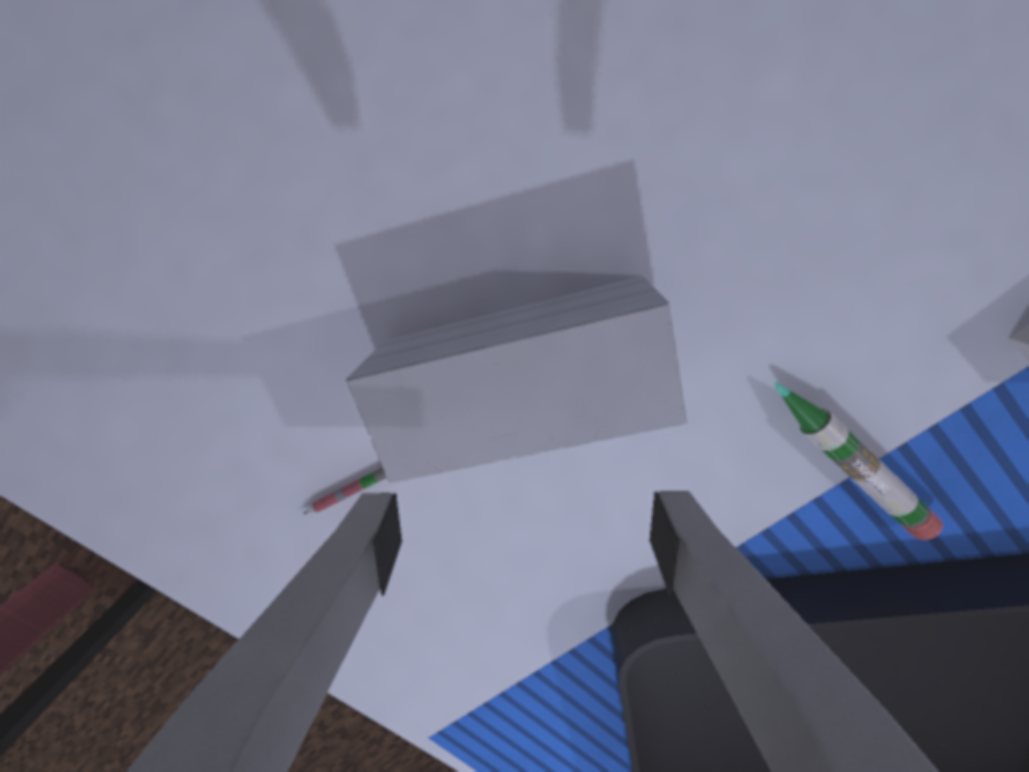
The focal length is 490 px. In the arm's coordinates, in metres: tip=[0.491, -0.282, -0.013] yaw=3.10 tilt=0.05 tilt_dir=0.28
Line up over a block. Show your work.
Block: at (523, 381)
Spot straight below the gripper: (531, 410)
Gap right in the picture ≈ -0.003 m
Gap up in the picture ≈ 0.013 m
Picture right, in the arm's axes = (cos(yaw), sin(yaw)) = (cos(3.10), sin(3.10)) = (-0.999, 0.042)
Picture up, in the arm's axes = (-sin(yaw), cos(yaw)) = (-0.042, -0.999)
Move = gap right × picture right + gap up × picture up = -0.003 × (-0.999, 0.042) + 0.013 × (-0.042, -0.999) = (0.002, -0.013) m
Goal = tip + move = (0.491, -0.282) + (0.002, -0.013) = (0.493, -0.295) m
Distance to move = √(0.002² + (-0.013)²) = 0.013 m
Lined up to begin with (within 0.02 m)? 0.013 < 0.02, so yes
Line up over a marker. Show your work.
Marker: at (862, 467)
Spot straight below the gripper: (531, 410)
Gap right in the picture ≈ 0.168 m
Gap up in the picture ≈ -0.050 m
Picture right, in the arm's axes = (cos(yaw), sin(yaw)) = (cos(3.10), sin(3.10)) = (-0.999, 0.042)
Picture up, in the arm's axes = (-sin(yaw), cos(yaw)) = (-0.042, -0.999)
Move = gap right × picture right + gap up × picture up = 0.168 × (-0.999, 0.042) + (-0.050) × (-0.042, -0.999) = (-0.166, 0.057) m
Goal = tip + move = (0.491, -0.282) + (-0.166, 0.057) = (0.325, -0.225) m
Distance to move = √((-0.166)² + 0.057²) = 0.176 m
Lined up to begin with (within 0.02 m)? 0.176 ≥ 0.02, so no
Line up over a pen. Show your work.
Pen: at (348, 491)
Spot straight below the gripper: (531, 410)
Gap right in the picture ≈ -0.110 m
Gap up in the picture ≈ -0.078 m
Picture right, in the arm's axes = (cos(yaw), sin(yaw)) = (cos(3.10), sin(3.10)) = (-0.999, 0.042)
Picture up, in the arm's axes = (-sin(yaw), cos(yaw)) = (-0.042, -0.999)
Move = gap right × picture right + gap up × picture up = -0.110 × (-0.999, 0.042) + (-0.078) × (-0.042, -0.999) = (0.113, 0.073) m
Goal = tip + move = (0.491, -0.282) + (0.113, 0.073) = (0.604, -0.209) m
Distance to move = √(0.113² + 0.073²) = 0.135 m
Lined up to begin with (within 0.02 m)? 0.135 ≥ 0.02, so no
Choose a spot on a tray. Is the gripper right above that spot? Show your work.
Tray: at (902, 665)
Spot straight below the gripper: (531, 410)
Gap right in the picture ≈ 0.239 m
Gap up in the picture ≈ -0.207 m
Picture right, in the arm's axes = (cos(yaw), sin(yaw)) = (cos(3.10), sin(3.10)) = (-0.999, 0.042)
Picture up, in the arm's axes = (-sin(yaw), cos(yaw)) = (-0.042, -0.999)
Move = gap right × picture right + gap up × picture up = 0.239 × (-0.999, 0.042) + (-0.207) × (-0.042, -0.999) = (-0.230, 0.217) m
Goal = tip + move = (0.491, -0.282) + (-0.230, 0.217) = (0.261, -0.065) m
Distance to move = √((-0.230)² + 0.217²) = 0.316 m
Lined up (within 0.02 m)? 0.316 ≥ 0.02, so no
